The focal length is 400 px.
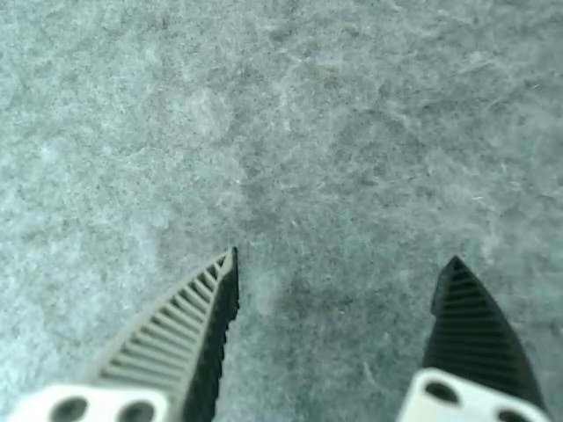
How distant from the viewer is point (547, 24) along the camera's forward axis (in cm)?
16.2

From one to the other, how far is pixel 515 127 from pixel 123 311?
17.0 centimetres

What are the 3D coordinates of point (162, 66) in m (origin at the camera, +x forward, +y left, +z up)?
(0.169, 0.047, 0.059)

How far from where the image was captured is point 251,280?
0.154m

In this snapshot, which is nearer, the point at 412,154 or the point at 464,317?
the point at 464,317

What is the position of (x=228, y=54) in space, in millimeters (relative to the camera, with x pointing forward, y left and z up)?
(168, 20, 63)

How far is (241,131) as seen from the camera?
163mm

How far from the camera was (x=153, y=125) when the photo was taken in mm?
166

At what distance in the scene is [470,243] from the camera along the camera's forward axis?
0.153m

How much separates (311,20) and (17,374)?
18.4 centimetres

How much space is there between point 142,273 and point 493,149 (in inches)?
5.74

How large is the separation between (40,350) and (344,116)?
0.494ft

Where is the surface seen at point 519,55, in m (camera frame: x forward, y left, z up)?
(0.161, -0.098, 0.061)

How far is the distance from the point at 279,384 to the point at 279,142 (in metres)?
0.093

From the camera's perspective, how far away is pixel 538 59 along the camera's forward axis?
0.527 ft

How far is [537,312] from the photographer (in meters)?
0.149

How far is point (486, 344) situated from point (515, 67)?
125mm

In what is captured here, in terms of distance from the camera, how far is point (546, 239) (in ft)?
0.501

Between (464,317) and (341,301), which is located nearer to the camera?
(464,317)

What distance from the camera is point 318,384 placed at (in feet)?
0.489

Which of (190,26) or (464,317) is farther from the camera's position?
(190,26)
